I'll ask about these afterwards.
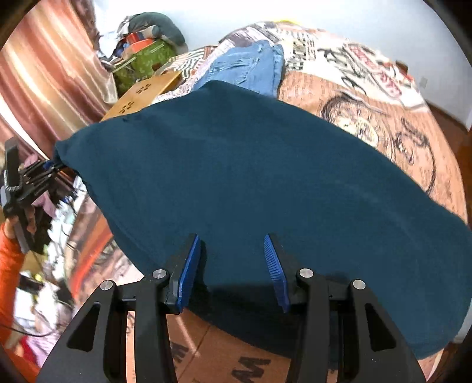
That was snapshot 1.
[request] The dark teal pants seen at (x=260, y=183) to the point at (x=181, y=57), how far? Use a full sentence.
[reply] The estimated distance from the point at (x=181, y=57) to the dark teal pants seen at (x=260, y=183) is 1.094 m.
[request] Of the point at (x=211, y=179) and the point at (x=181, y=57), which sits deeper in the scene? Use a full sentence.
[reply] As for the point at (x=211, y=179) and the point at (x=181, y=57), the farther away is the point at (x=181, y=57).
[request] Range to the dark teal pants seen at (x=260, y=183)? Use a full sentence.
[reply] From the lens, the dark teal pants seen at (x=260, y=183) are about 0.151 m away.
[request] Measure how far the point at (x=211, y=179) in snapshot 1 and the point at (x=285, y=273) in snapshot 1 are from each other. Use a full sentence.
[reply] Measured in 3D, the distance from the point at (x=211, y=179) in snapshot 1 to the point at (x=285, y=273) in snapshot 1 is 0.108 m.
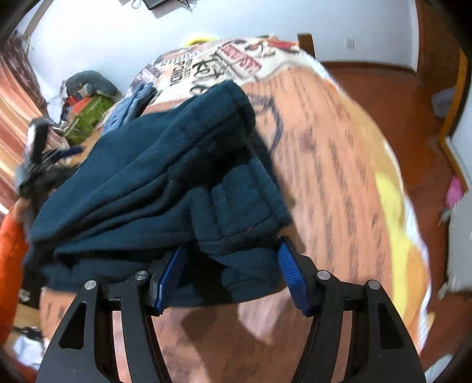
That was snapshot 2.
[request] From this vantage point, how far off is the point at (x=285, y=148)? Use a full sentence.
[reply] Looking through the camera, the point at (x=285, y=148) is about 0.195 m away.
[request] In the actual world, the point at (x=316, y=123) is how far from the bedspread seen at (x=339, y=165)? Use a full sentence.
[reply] In the real scene, the point at (x=316, y=123) and the bedspread seen at (x=339, y=165) are separated by 0.066 m, point to point.
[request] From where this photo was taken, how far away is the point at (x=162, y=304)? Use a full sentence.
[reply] The point at (x=162, y=304) has a depth from the camera of 0.064 m.
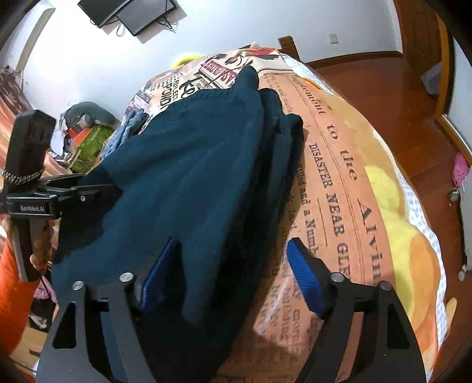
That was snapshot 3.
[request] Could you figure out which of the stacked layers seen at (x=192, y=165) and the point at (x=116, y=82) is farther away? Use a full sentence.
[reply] Of the stacked layers seen at (x=192, y=165) and the point at (x=116, y=82), the one farther from the camera is the point at (x=116, y=82).
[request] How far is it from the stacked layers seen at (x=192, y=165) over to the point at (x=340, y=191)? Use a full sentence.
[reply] Taking depth into account, the stacked layers seen at (x=192, y=165) and the point at (x=340, y=191) are 0.131 m apart.
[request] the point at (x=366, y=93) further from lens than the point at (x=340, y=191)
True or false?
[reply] true
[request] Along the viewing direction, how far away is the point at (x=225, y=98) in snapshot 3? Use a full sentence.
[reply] The camera sees the point at (x=225, y=98) in snapshot 3 at a depth of 0.180 m.
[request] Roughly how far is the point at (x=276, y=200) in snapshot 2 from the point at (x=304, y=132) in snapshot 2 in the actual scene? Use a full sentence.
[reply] A straight line from the point at (x=276, y=200) in snapshot 2 to the point at (x=304, y=132) in snapshot 2 would be 0.133 m long.
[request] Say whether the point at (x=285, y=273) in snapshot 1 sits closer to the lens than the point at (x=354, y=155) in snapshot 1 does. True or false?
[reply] true
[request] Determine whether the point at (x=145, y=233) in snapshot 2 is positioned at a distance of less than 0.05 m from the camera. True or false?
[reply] false
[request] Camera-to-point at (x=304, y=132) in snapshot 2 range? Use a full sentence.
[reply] The distance from the camera to the point at (x=304, y=132) in snapshot 2 is 0.193 m.
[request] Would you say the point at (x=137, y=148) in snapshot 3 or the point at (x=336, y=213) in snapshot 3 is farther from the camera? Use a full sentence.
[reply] Between the point at (x=137, y=148) in snapshot 3 and the point at (x=336, y=213) in snapshot 3, the greater distance from the camera belongs to the point at (x=137, y=148) in snapshot 3.
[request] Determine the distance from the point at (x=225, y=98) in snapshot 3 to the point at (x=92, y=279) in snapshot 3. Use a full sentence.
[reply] Measured point to point, the point at (x=225, y=98) in snapshot 3 and the point at (x=92, y=279) in snapshot 3 are 0.222 m apart.
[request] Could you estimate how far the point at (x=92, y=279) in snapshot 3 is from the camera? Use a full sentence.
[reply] From the lens, the point at (x=92, y=279) in snapshot 3 is about 0.108 m away.
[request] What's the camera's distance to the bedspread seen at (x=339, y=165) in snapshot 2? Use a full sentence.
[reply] From the lens, the bedspread seen at (x=339, y=165) in snapshot 2 is about 0.164 m away.
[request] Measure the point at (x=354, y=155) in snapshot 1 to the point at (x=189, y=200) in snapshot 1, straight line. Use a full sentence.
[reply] distance from the point at (x=354, y=155) in snapshot 1 to the point at (x=189, y=200) in snapshot 1 is roughly 0.162 m
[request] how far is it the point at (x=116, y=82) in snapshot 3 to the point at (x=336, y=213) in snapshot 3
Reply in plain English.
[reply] Straight-line distance, the point at (x=116, y=82) in snapshot 3 to the point at (x=336, y=213) in snapshot 3: 1.824 m.
